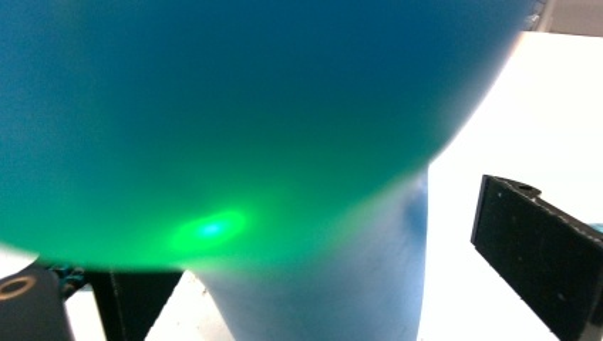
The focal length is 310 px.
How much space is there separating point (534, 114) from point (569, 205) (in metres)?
0.075

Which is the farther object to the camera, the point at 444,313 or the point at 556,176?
the point at 556,176

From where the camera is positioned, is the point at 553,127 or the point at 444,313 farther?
the point at 553,127

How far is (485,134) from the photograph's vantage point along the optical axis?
20.1 cm

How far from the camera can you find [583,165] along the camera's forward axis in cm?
17.2

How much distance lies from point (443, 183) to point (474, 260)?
0.048 meters

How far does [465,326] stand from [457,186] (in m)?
0.077

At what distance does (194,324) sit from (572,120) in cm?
25.4

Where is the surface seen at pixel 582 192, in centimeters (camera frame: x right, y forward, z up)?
(14.7, 16.1, -1.2)

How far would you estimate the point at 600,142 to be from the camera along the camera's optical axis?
18.0cm

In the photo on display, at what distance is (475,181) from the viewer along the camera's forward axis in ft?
0.583

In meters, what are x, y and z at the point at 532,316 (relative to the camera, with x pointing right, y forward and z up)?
(0.096, 0.128, -0.061)

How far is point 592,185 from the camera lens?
0.533 feet

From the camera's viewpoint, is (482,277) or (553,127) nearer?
(482,277)

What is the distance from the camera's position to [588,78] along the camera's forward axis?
8.60 inches

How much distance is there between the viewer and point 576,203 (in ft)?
0.515

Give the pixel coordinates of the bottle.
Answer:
(235, 107)

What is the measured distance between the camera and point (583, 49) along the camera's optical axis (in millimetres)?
242
